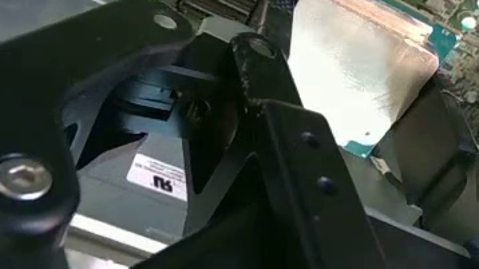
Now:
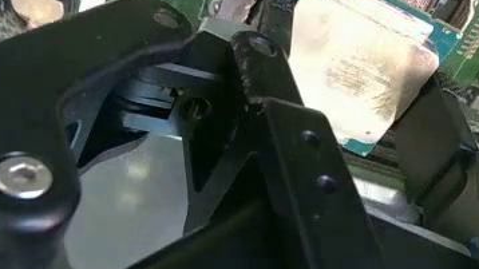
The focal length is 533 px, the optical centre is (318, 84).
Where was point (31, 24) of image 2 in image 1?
out of view
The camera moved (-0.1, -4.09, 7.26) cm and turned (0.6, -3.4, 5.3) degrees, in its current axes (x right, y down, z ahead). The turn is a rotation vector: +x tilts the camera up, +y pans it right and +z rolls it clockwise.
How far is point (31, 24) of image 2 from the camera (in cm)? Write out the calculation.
Same point in image 1: out of view, so can't triangulate
Estimated depth ≈ 20.9 cm
